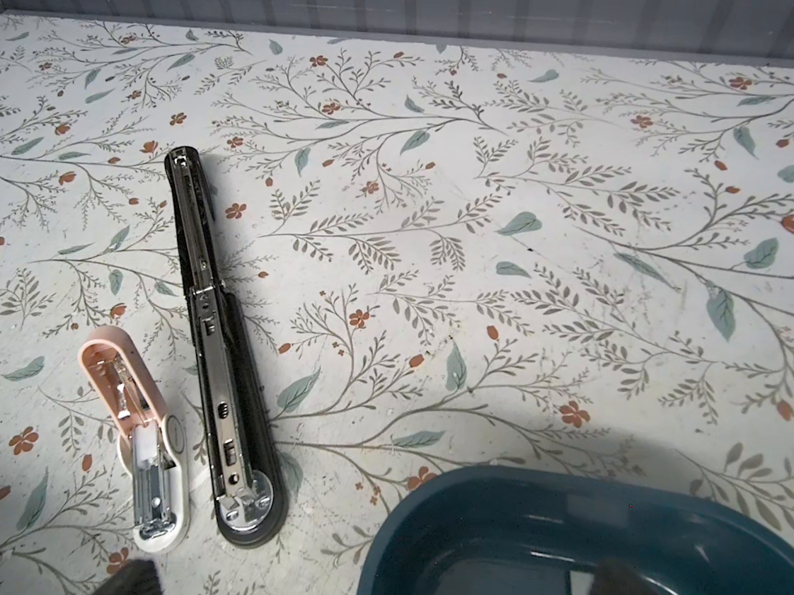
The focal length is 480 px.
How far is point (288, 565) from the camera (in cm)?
24.1
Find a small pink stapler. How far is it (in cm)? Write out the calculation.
Pixel: (111, 363)
Edges: (106, 325), (173, 544)
Apparent size = √((173 − 106)² + (544 − 325)²) = 229 px
Real size ≈ 11.1 cm
Depth = focal length × real size / apparent size = 480 × 11.1 / 229 = 23.3 cm
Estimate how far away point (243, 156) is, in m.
0.412
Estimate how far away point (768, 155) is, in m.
0.345
